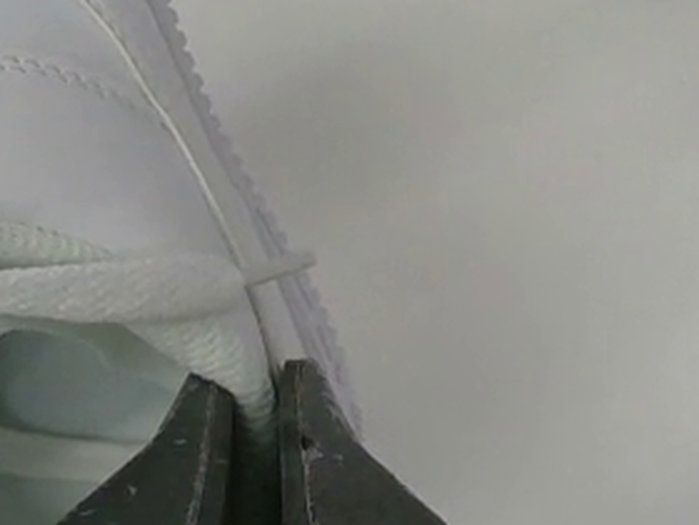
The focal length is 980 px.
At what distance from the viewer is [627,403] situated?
428 millimetres

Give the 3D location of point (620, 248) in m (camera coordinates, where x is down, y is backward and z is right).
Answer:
(-0.006, -0.442, 0.119)

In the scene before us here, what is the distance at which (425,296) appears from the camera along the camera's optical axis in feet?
1.439

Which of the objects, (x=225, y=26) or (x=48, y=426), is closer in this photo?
(x=48, y=426)

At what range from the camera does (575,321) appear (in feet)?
1.428

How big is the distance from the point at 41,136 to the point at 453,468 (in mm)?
323

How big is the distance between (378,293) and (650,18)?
7.19 inches

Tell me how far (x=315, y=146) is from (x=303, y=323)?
1.053 feet

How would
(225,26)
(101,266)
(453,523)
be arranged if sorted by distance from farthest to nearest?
1. (225,26)
2. (453,523)
3. (101,266)

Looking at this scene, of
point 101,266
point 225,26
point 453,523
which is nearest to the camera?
point 101,266

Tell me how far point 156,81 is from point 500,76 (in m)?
0.336

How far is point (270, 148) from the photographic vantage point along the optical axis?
1.490ft

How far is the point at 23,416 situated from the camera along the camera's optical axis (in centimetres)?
13.9

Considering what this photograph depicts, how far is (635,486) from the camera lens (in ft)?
1.379

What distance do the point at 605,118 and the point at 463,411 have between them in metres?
0.149

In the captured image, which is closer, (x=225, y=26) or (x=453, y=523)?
(x=453, y=523)

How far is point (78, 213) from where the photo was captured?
0.125 meters

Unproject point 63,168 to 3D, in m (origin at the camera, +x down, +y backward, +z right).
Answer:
(-0.012, -0.128, -0.038)

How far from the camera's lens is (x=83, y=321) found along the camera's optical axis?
120 millimetres

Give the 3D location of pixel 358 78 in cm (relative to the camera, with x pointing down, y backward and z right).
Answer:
(-8.6, -46.1, 0.4)

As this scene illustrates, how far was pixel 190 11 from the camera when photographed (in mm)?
469

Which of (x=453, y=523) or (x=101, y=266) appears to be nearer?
(x=101, y=266)
